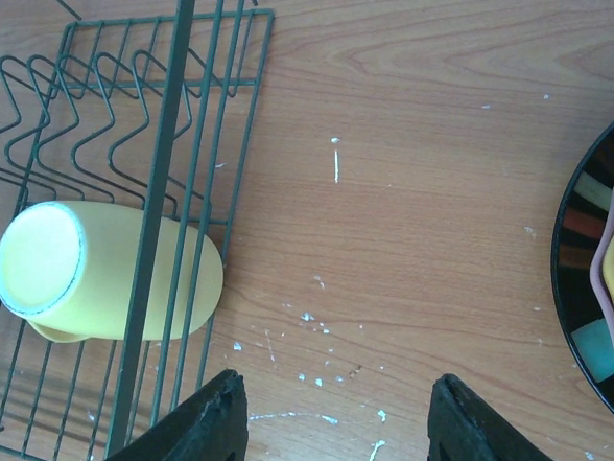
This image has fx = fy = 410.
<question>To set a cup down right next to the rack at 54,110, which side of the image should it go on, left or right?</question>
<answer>left</answer>
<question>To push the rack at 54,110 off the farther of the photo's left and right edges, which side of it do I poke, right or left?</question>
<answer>left</answer>
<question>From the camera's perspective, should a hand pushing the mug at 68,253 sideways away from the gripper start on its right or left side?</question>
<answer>right</answer>
